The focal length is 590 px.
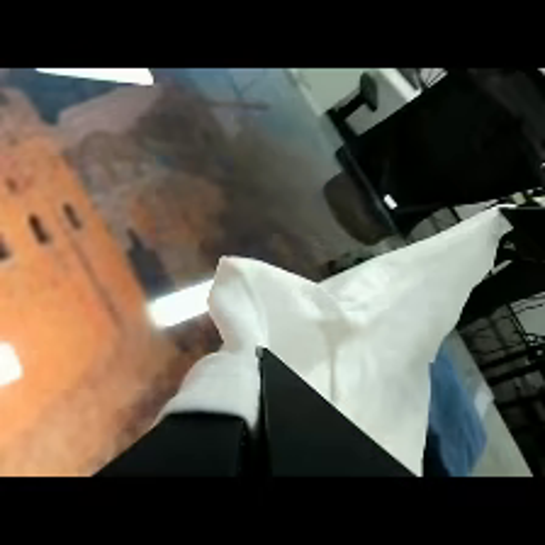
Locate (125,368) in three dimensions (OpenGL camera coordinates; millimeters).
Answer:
(-113, -77, -516)

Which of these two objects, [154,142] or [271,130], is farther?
[271,130]

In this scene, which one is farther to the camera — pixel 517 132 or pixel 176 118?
pixel 517 132

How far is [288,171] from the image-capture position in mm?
948

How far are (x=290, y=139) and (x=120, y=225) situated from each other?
0.497m

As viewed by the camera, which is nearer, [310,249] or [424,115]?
[310,249]

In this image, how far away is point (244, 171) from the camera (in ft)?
2.753

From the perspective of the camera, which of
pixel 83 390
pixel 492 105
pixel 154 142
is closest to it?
pixel 83 390

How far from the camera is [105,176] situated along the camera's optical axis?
2.014ft

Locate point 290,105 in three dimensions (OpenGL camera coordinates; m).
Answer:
(0.068, 0.327, -1.082)

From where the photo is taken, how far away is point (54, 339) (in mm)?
476

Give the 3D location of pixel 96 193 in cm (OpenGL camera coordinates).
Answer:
(-16.0, 9.0, -59.1)

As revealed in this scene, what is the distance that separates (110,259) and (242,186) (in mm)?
299

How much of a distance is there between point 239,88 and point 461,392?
2.046 feet

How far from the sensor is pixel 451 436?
0.894m

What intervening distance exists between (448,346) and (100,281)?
0.801 metres

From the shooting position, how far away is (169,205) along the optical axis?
0.672m

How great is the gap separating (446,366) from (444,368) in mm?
12

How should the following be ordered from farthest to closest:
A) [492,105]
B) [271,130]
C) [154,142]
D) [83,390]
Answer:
[492,105] → [271,130] → [154,142] → [83,390]

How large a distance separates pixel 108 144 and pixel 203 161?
0.159 m

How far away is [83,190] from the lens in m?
0.580

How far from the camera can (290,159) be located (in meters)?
0.976

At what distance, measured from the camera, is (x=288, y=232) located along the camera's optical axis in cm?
85.7
